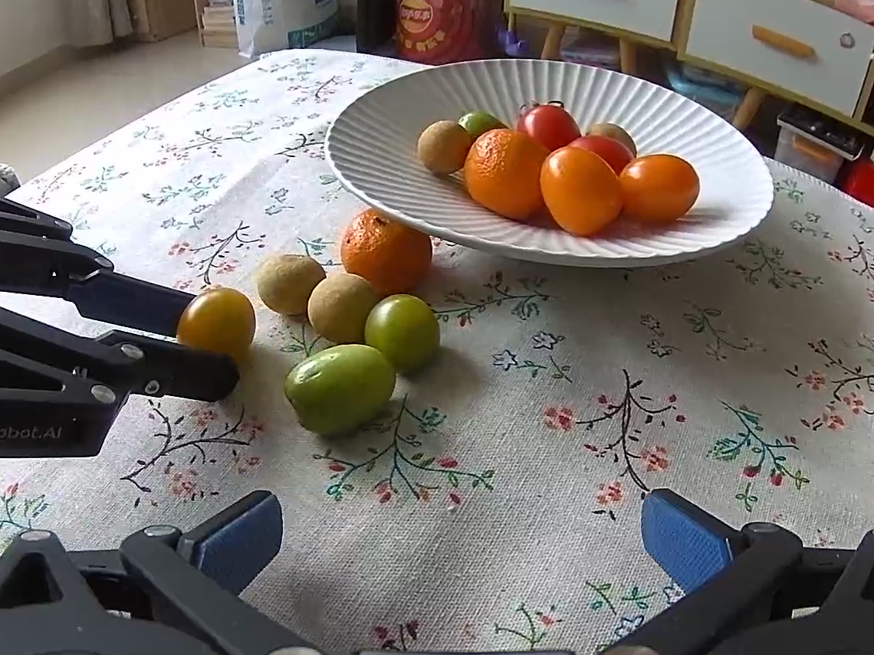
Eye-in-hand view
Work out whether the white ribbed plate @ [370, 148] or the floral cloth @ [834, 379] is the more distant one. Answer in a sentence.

I think the white ribbed plate.

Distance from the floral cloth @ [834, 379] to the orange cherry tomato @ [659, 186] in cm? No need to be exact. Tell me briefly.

Best guess: 11cm.

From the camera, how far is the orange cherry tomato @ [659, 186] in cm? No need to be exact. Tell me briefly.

Roughly 21cm from the viewpoint.

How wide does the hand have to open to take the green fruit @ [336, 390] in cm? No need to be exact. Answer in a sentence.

I'd say 3cm.

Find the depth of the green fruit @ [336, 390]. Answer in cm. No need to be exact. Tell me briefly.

Maybe 17cm.

